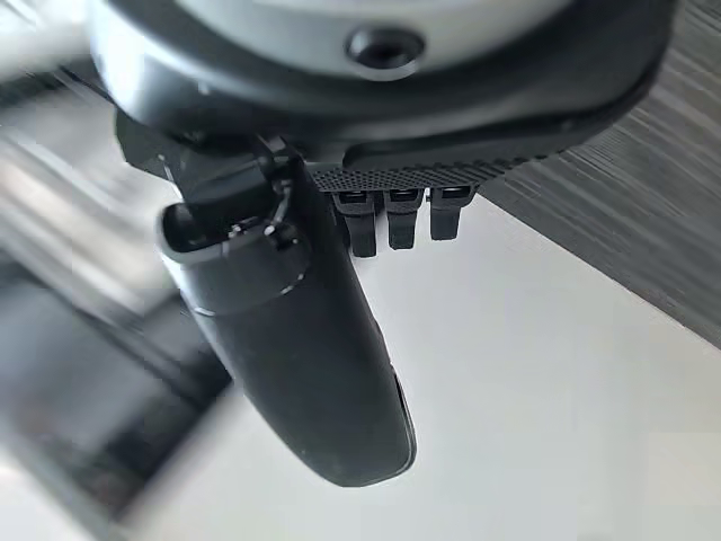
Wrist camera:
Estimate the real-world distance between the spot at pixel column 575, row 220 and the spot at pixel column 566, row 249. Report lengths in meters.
Looks like 0.06 m.

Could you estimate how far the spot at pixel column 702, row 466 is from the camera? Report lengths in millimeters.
The camera is 441 mm from the spot at pixel column 702, row 466.

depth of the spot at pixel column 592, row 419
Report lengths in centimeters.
It's 43 cm away.

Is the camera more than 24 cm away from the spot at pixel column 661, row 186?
Yes

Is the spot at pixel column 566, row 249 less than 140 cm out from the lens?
Yes

